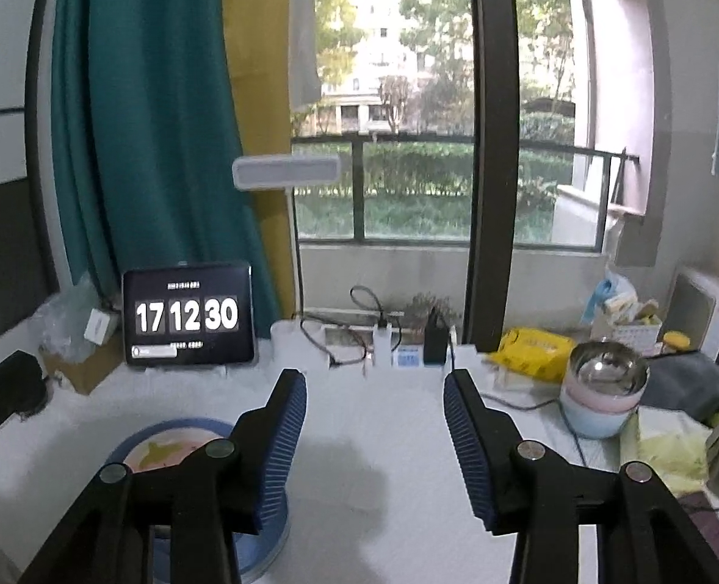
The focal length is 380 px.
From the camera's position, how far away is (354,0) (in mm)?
931

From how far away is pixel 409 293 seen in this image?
212.0cm

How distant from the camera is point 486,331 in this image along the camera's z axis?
28.38 inches

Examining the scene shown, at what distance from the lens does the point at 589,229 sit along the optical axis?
2025 mm

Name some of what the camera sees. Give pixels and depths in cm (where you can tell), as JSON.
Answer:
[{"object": "teal curtain", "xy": [154, 82], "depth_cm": 50.0}, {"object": "clock tablet", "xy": [189, 315], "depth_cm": 60.3}, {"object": "pastel pot", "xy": [602, 389]}]

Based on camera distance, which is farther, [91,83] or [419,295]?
[419,295]

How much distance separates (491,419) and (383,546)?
1.053 ft

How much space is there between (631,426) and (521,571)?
0.449 m

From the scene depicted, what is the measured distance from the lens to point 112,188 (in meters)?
0.582

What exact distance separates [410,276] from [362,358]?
4.859 ft

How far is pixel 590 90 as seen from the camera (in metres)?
1.657

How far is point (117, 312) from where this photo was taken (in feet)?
1.926

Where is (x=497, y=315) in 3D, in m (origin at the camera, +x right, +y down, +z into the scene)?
(0.272, 0.048, 0.706)

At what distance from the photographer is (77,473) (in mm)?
353

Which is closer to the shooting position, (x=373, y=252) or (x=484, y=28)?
(x=484, y=28)

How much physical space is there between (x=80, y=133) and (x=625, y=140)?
2.398 metres

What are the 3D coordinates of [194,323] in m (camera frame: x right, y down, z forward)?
(-0.285, 0.056, 0.603)

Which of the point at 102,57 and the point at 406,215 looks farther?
the point at 406,215
